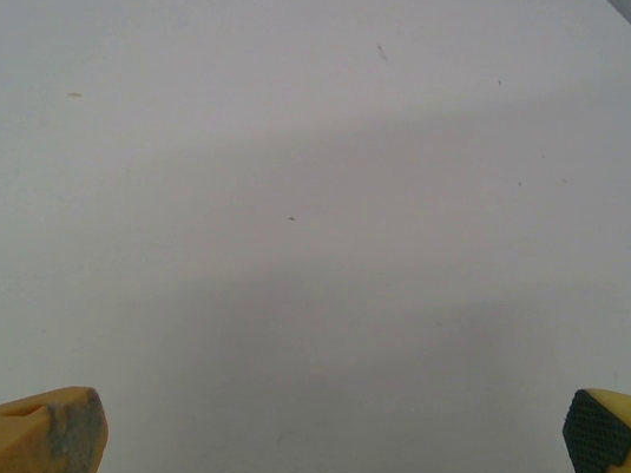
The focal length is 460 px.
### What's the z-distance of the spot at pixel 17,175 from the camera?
20.3cm from the camera.

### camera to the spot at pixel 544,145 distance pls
The depth is 21.5cm.

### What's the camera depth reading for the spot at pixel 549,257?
Depth: 18.1cm.

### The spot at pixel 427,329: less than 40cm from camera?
Yes.

